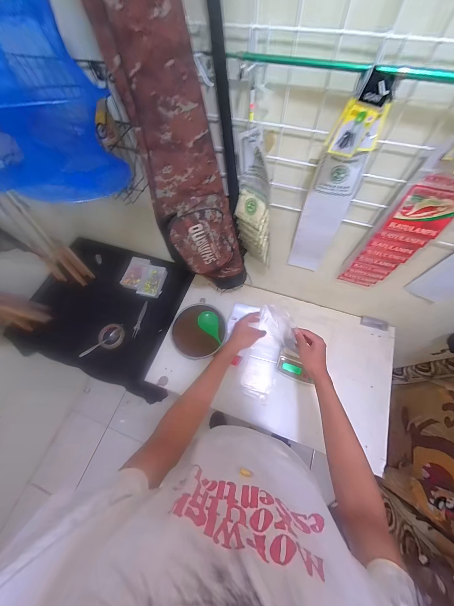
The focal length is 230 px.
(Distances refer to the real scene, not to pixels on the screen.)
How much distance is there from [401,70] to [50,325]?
140.4 centimetres

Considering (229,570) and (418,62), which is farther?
(418,62)

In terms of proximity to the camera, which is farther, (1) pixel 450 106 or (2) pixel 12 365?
(2) pixel 12 365

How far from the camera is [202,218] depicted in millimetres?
533

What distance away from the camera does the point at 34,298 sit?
1.011 meters

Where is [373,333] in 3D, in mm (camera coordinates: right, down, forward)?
(548, 114, 851)

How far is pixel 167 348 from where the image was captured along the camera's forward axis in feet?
2.823

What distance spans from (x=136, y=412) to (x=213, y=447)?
49.32 inches

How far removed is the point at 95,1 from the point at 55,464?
6.165 feet

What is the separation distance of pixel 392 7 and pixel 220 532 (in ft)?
2.111

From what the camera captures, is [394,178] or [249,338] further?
[249,338]

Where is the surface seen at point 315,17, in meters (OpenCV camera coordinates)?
(0.119, -0.383, 0.306)

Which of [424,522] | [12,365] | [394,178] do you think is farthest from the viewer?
[12,365]

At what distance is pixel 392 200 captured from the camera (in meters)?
0.459

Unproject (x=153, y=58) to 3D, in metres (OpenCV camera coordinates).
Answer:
(-0.104, -0.347, 0.323)

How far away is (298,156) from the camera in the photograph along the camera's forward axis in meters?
0.458

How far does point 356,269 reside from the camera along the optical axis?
2.099 ft

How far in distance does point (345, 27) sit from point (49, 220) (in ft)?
3.524

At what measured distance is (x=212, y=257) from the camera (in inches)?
25.86

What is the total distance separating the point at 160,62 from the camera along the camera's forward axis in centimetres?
32.6

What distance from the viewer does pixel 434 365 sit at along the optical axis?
0.979 meters

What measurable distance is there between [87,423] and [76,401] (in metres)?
0.161

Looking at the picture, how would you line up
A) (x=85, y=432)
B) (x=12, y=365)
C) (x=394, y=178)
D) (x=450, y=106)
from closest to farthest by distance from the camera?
(x=450, y=106) → (x=394, y=178) → (x=12, y=365) → (x=85, y=432)
